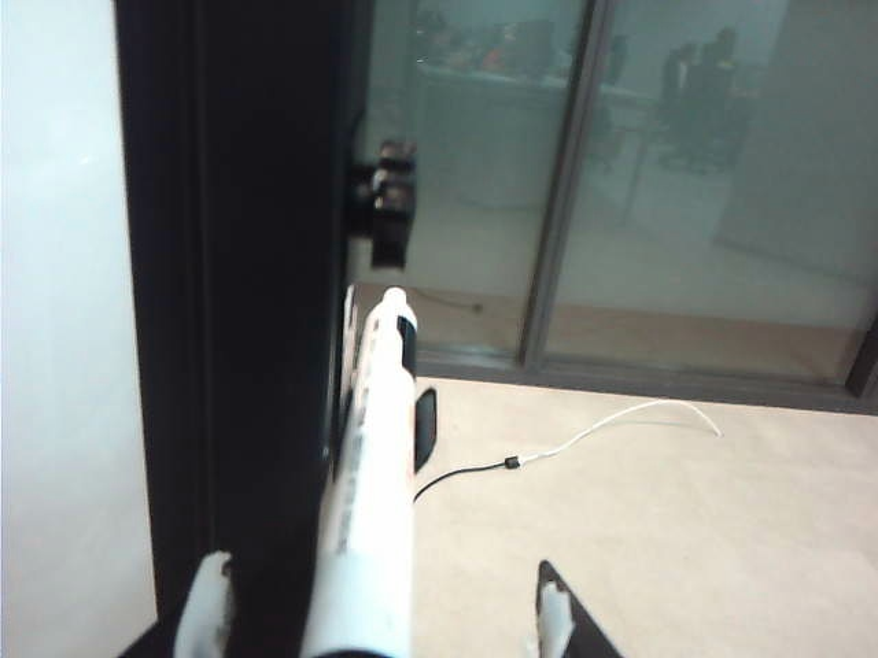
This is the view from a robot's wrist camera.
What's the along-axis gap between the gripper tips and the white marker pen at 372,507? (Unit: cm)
1.3 cm
